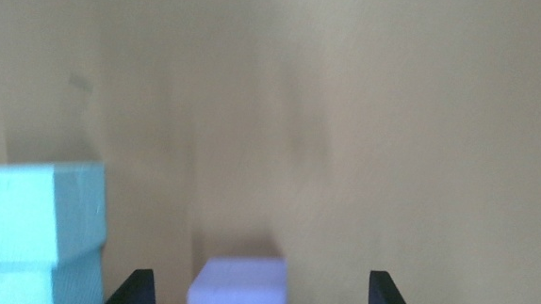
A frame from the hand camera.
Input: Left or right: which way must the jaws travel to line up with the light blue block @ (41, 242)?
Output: left
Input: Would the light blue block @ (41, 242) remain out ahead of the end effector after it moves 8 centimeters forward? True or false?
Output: false
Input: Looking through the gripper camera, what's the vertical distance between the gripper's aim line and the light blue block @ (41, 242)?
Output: up: 0.5 centimeters
